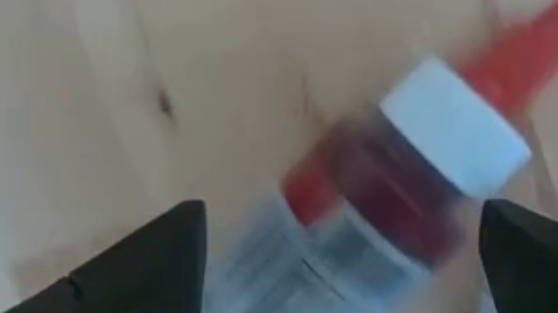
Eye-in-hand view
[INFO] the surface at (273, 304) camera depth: 11 cm
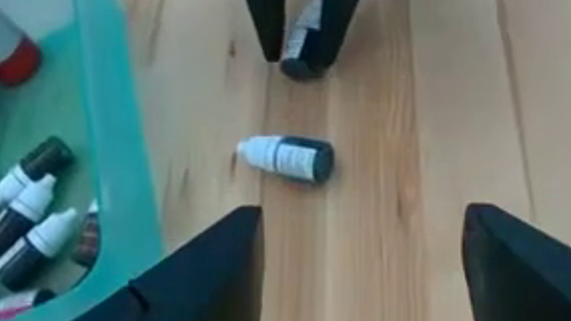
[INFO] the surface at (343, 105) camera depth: 32 cm
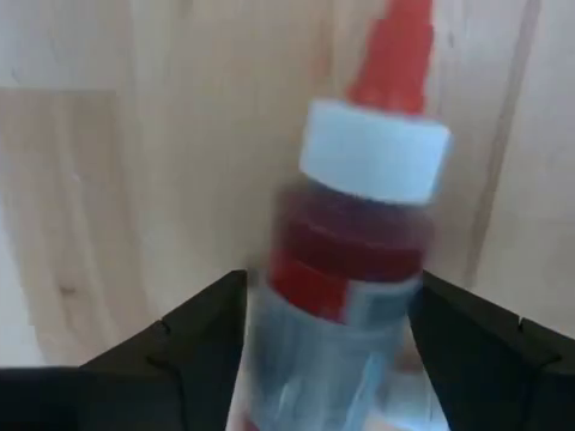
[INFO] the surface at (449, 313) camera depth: 8 cm
